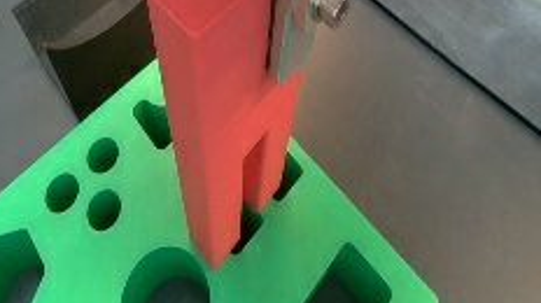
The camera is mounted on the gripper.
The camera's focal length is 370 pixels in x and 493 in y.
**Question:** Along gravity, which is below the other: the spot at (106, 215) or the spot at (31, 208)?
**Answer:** the spot at (106, 215)

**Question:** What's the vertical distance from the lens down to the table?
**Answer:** approximately 274 millimeters

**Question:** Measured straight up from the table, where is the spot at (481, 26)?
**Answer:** approximately 29 millimeters

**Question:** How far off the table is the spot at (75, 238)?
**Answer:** approximately 50 millimeters

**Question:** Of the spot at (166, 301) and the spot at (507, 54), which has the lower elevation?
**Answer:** the spot at (166, 301)

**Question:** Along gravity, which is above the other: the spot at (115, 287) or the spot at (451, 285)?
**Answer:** the spot at (115, 287)

